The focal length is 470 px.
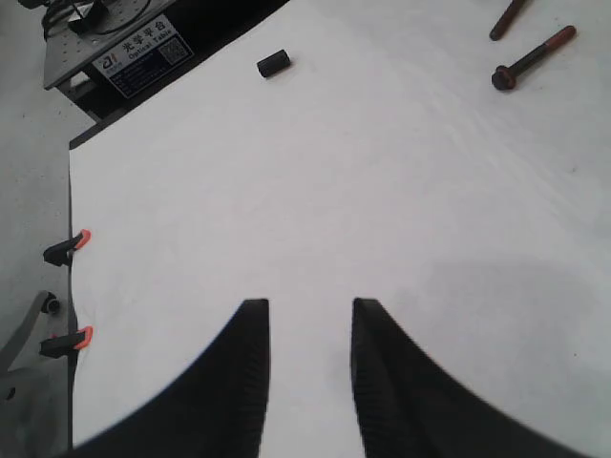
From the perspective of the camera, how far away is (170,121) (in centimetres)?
57.1

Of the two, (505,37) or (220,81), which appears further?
(220,81)

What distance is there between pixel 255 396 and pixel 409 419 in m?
0.039

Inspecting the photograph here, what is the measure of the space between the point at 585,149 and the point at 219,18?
0.471 metres

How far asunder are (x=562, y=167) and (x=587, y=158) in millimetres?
16

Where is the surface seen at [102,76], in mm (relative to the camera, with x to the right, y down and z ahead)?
(-266, -173, 622)

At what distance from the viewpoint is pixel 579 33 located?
14.78 inches

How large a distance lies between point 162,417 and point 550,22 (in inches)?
17.11

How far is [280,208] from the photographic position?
41.9cm

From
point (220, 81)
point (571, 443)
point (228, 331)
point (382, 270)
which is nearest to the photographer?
point (228, 331)

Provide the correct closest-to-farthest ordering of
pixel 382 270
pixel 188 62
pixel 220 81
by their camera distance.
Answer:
pixel 382 270
pixel 220 81
pixel 188 62

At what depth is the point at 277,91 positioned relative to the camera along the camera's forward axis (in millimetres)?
509

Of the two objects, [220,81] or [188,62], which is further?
[188,62]

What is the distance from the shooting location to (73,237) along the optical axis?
1.744 ft

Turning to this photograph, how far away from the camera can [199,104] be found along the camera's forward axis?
1.846 ft

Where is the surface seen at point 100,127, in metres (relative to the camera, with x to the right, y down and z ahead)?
(-0.278, -0.110, 0.642)

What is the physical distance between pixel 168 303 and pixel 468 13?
0.381 meters

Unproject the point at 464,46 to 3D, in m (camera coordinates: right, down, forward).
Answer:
(0.141, -0.145, 0.423)

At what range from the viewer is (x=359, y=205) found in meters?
0.382

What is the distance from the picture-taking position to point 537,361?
0.270 m

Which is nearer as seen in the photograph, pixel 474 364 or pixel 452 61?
pixel 474 364

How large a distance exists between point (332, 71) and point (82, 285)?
13.24 inches

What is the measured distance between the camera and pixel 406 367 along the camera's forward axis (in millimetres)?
85
